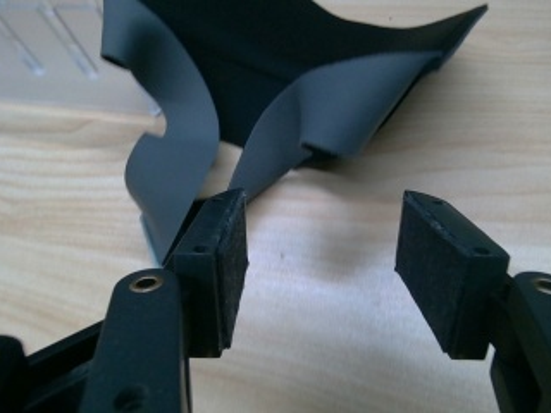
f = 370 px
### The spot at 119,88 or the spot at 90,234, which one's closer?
spot at 90,234

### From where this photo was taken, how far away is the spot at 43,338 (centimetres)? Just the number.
15.5

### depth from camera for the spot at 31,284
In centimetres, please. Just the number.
17.1

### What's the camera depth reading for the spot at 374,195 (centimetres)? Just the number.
17.1

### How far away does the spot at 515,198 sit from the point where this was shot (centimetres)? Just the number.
16.0

